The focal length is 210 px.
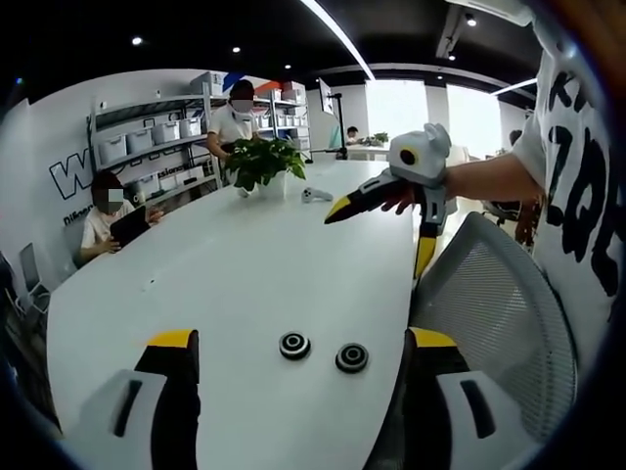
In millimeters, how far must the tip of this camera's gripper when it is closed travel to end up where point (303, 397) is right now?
168

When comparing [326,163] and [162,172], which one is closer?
[326,163]

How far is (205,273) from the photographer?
0.457 meters

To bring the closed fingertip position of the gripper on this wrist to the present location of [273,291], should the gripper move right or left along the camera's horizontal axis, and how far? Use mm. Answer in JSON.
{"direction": "left", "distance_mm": 75}

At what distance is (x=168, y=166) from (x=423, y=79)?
5669mm

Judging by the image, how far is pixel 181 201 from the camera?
240.4 cm

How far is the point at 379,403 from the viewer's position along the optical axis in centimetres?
18.4

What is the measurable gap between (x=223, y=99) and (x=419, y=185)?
2988mm

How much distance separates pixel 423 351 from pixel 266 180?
85.6 cm

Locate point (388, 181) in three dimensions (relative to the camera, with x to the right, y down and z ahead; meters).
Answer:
(0.111, -0.080, 0.270)

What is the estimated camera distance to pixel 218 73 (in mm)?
1991

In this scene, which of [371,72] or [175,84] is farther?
[371,72]

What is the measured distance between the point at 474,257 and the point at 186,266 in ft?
2.081

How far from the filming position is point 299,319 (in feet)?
1.068

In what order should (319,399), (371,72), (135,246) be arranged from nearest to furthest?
(319,399) → (135,246) → (371,72)

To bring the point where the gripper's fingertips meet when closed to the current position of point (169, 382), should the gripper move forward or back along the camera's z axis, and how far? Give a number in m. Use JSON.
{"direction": "back", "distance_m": 0.062}

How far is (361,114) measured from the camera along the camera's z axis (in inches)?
177.03

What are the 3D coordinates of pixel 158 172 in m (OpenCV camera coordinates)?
(-1.977, -0.858, 2.087)

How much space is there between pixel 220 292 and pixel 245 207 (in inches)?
21.33

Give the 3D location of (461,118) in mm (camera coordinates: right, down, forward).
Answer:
(3653, -2884, 3374)

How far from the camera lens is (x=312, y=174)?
1.337 meters

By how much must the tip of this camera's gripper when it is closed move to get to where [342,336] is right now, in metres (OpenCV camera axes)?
(0.046, 0.090, 0.173)

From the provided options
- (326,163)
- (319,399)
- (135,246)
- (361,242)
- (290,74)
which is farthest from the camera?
(290,74)

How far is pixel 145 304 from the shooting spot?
356 millimetres

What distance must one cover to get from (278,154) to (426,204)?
27.79 inches

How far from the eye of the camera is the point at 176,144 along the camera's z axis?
5.783ft

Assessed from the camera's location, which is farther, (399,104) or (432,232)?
(399,104)
